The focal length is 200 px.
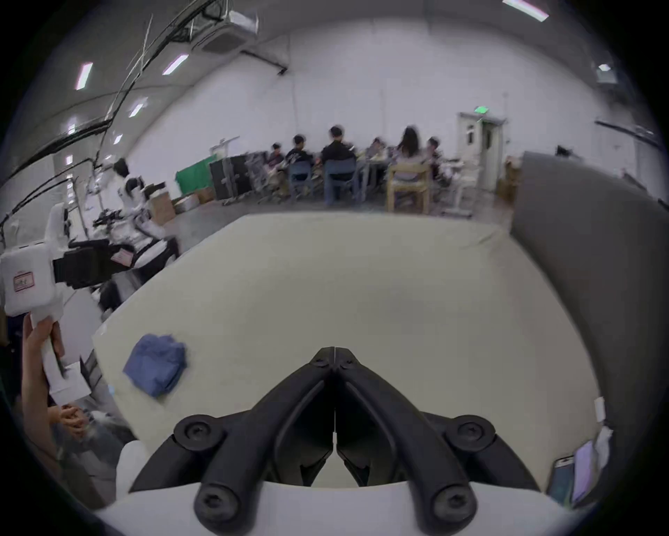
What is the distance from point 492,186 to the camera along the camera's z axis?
4.404m

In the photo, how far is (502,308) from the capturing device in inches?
18.32

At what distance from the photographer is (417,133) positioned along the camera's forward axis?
2035mm

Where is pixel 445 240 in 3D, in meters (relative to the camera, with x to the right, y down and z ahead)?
(0.533, -0.134, 0.856)

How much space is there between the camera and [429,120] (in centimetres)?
391.2

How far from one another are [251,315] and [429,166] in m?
3.048

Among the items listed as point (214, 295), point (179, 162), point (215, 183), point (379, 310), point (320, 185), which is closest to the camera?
point (379, 310)

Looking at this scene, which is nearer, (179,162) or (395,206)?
(395,206)

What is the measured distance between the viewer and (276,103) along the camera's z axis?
4.661 metres

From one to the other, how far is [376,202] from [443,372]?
3379 millimetres

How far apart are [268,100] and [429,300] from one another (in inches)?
285.15

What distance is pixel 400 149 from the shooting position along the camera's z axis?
7.177 ft

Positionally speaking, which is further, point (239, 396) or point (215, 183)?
point (215, 183)

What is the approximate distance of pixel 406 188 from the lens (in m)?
2.515

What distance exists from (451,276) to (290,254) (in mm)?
663

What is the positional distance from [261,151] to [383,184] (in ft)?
14.348

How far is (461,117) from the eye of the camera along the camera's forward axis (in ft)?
11.738

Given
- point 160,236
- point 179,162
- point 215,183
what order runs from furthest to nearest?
point 179,162 → point 215,183 → point 160,236

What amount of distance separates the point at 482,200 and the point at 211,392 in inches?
206.88

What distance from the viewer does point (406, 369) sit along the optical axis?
38.1cm

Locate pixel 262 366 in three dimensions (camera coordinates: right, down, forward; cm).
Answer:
(-17.2, 23.3, 41.8)

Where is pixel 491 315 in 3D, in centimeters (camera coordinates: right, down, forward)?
(46.2, 13.9, 45.4)

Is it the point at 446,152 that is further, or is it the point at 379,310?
the point at 446,152
